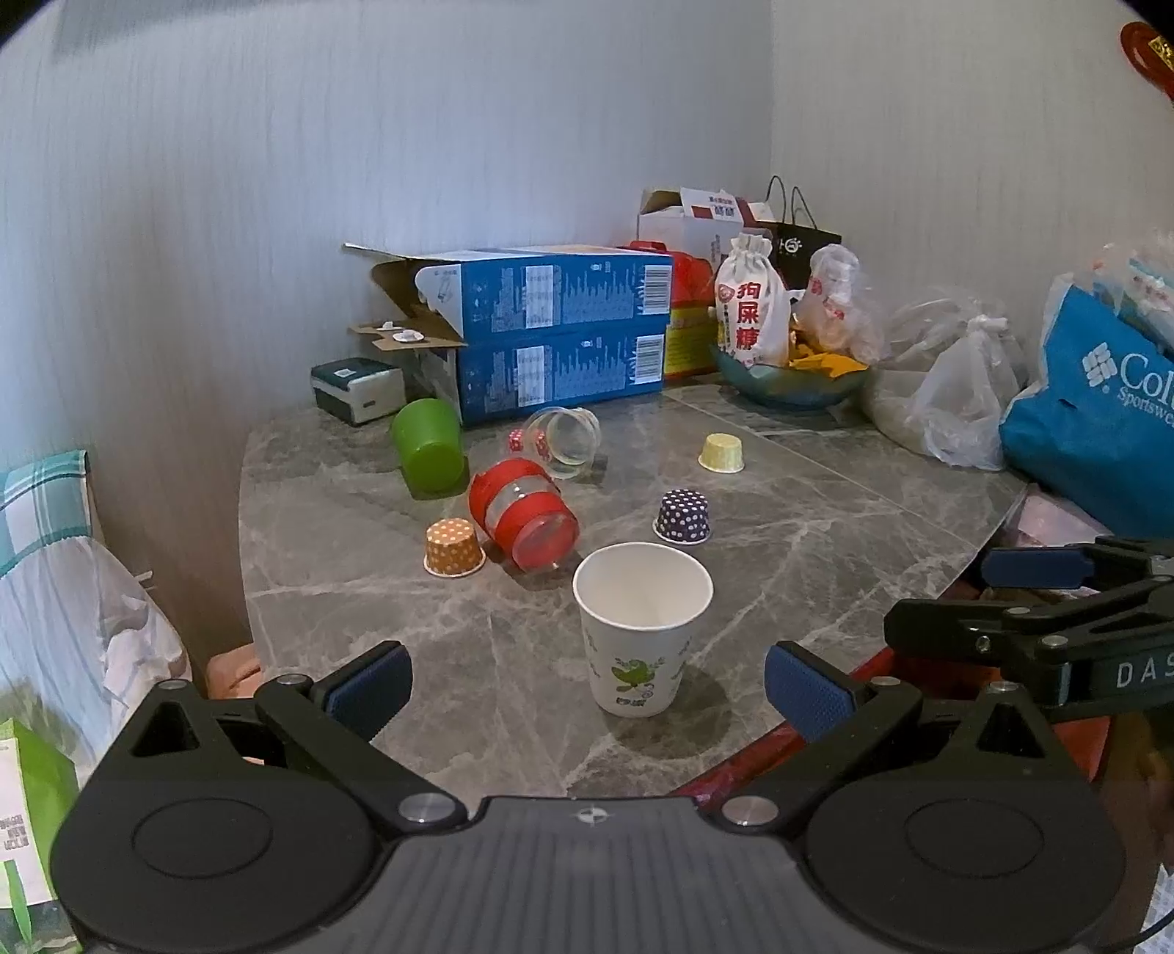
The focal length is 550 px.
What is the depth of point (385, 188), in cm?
66.9
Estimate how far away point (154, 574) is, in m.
0.692
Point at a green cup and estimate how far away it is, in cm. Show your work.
Pixel: (428, 446)
Endpoints: (397, 456), (462, 441)
Size in the image = √((462 - 397)² + (456 - 441)²) = 67 px
True size ≈ 6.4 cm
Depth = focal length × true size / size in the image = 550 × 6.4 / 67 = 52.5 cm
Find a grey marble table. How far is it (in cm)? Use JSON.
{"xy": [808, 529], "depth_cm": 46.5}
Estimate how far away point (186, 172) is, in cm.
48.3
